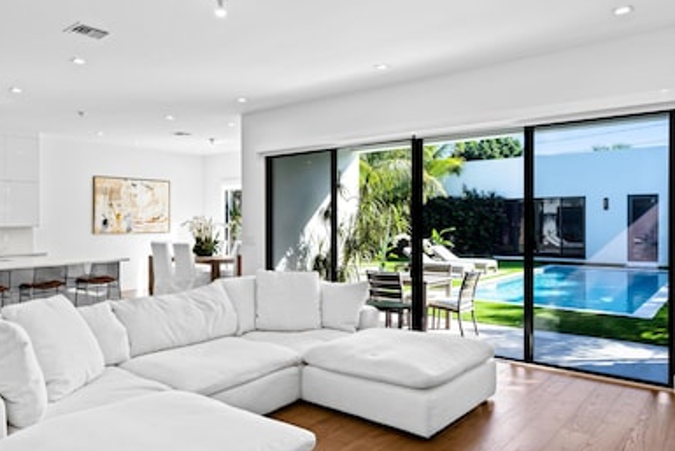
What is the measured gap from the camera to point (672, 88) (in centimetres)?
399

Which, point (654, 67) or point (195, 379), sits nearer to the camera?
point (195, 379)

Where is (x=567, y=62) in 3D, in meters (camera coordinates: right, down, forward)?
(1.87, -1.34, 4.47)

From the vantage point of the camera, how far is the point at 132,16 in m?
3.61

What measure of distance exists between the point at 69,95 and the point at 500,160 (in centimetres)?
460

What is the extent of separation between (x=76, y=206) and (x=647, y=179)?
8.13 m

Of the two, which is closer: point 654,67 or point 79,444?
point 79,444

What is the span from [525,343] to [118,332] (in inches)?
136

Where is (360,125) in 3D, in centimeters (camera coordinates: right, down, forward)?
(23, -109, 582)

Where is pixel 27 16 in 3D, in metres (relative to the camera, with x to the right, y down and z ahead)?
(-2.13, -1.43, 3.55)

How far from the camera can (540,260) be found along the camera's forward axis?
4.80m

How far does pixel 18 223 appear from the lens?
7680 mm

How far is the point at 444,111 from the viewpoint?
204 inches

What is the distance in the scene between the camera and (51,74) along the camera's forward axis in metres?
4.92

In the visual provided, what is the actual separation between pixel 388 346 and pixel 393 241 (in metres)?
2.27

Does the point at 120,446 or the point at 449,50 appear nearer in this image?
the point at 120,446

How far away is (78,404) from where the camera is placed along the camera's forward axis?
2551 millimetres

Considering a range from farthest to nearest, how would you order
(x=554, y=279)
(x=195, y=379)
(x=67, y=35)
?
(x=554, y=279) → (x=67, y=35) → (x=195, y=379)

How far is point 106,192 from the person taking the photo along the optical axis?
30.0 feet

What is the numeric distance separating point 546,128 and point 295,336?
2.80 m

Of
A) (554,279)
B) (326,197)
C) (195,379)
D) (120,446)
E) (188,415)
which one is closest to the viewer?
(120,446)

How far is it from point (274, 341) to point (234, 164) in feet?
22.6

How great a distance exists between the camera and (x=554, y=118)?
179 inches
